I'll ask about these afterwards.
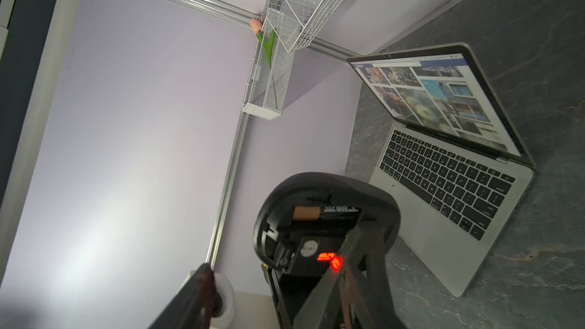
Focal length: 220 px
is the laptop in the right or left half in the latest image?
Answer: right
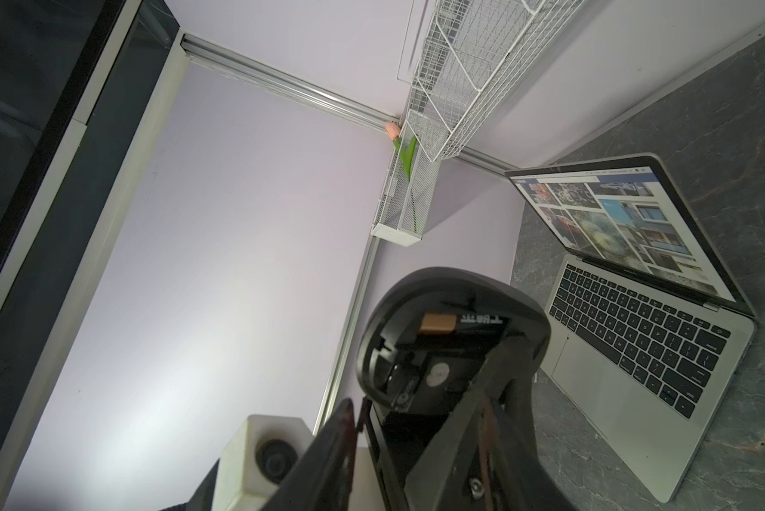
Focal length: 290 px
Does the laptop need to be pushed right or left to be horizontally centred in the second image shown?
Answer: left
